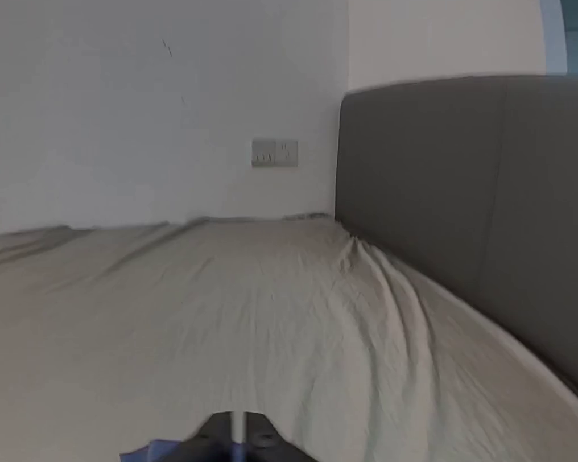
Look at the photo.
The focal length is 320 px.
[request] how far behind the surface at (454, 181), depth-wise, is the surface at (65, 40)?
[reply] Subtracting the depth of the surface at (454, 181) from that of the surface at (65, 40) gives 16.4 cm.
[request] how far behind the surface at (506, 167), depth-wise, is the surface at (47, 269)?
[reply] Subtracting the depth of the surface at (506, 167) from that of the surface at (47, 269) gives 15.4 cm.
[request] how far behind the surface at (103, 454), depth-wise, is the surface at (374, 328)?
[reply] Subtracting the depth of the surface at (103, 454) from that of the surface at (374, 328) gives 29.9 cm.
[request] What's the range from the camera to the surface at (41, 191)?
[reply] The image puts the surface at (41, 191) at a depth of 94.8 cm.
